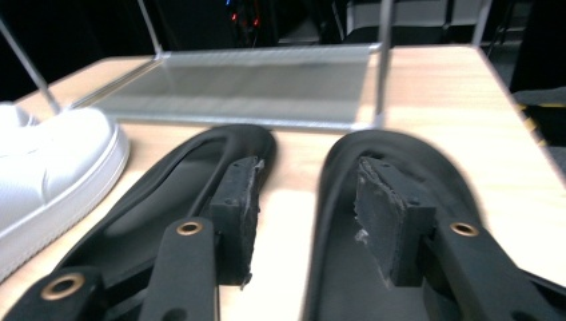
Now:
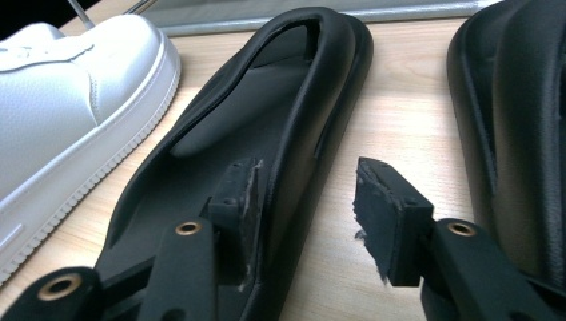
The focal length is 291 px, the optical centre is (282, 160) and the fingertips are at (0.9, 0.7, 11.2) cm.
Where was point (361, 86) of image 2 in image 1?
[262, 183]
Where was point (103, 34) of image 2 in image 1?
[64, 124]
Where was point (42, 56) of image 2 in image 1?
[6, 149]
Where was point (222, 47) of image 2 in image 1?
[167, 138]
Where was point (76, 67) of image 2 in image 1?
[35, 157]
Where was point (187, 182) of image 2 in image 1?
[114, 257]
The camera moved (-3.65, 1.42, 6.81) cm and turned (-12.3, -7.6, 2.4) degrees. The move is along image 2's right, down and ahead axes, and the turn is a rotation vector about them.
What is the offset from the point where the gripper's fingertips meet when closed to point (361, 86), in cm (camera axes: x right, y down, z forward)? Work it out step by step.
In image 1: (262, 183)
Lens distortion: small
Without the rotation = (262, 183) rotated by (12.3, 7.6, -2.4) degrees = (300, 120)
Shift in x = 300 − 361 = -61 px
Pixels from centre = 300 − 282 = 18 px
Depth = (focal length × move right − pixels from centre × move ahead) ÷ shift = (291 × (-3.65) − 18 × 6.81) ÷ (-61) = (-1062.15 − 122.58) ÷ (-61) = -1184.73 ÷ (-61) = 19.4 cm
Right of the camera = (x − centre x) × depth ÷ focal length = (361 − 282) × 19.4 ÷ 291 = 5.3 cm
Down from the camera = (y − centre y) × depth ÷ focal length = (86 − 160) × 19.4 ÷ 291 = -4.9 cm
From the fingertips = (right, down, depth) − fingertips = (5.3, -4.9, 19.4) − (0.9, 0.7, 11.2) = (4.4, -5.6, 8.2) cm
Would the fingertips close on that exact spot? no
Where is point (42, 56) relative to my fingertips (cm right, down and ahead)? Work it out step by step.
In image 1: (6, 149)
Lens distortion: small
Without the rotation = (6, 149) rotated by (12.3, 7.6, -2.4) degrees = (64, 100)
Shift in y = 100 − 56 = 44 px
Pixels from centre = 100 − 160 = -60 px
Depth = (focal length × move down − pixels from centre × move ahead) ÷ shift = (291 × 1.42 − (-60) × 6.81) ÷ 44 = (413.22 − (-408.6)) ÷ 44 = 821.82 ÷ 44 = 18.7 cm
Right of the camera ≈ -15.6 cm
Down from the camera ≈ -6.7 cm
From the fingertips = (right, down, depth) − fingertips = (-15.6, -6.7, 18.7) − (0.9, 0.7, 11.2) = (-16.5, -7.4, 7.5) cm
Would the fingertips close on that exact spot? no
